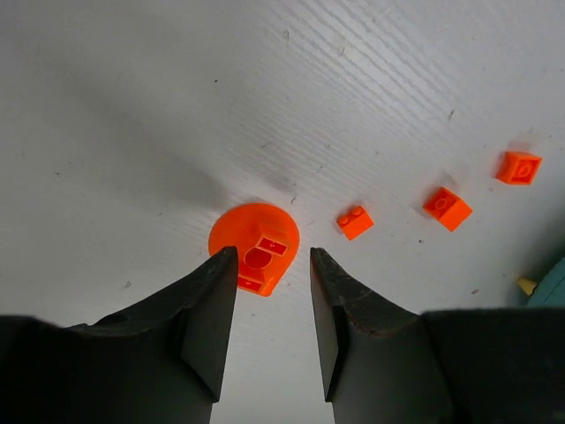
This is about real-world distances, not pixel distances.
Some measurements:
**Report the point-to-point distance between the spot at pixel (423,127) and the spot at pixel (43,252).**
about 0.189 metres

**Report the point-to-point distance between the spot at pixel (263,275) and the spot at pixel (309,403).**
about 0.141 metres

**Report the point-to-point distance between the spot at pixel (104,160) and the spot at pixel (162,83).**
about 0.041 metres

**Give me the depth of the spot at pixel (43,252).**
about 0.158 metres

**How far is the spot at pixel (104,160) from where the picture was taken?**
about 0.144 metres

**How far away does the spot at pixel (309,403) sit from the point where this was shot?**
about 0.256 metres

**How far away does the spot at pixel (162,83) sit from the point where this was shot?**
about 0.135 metres

**Estimate the camera's range to the spot at pixel (423,127).**
about 0.168 metres

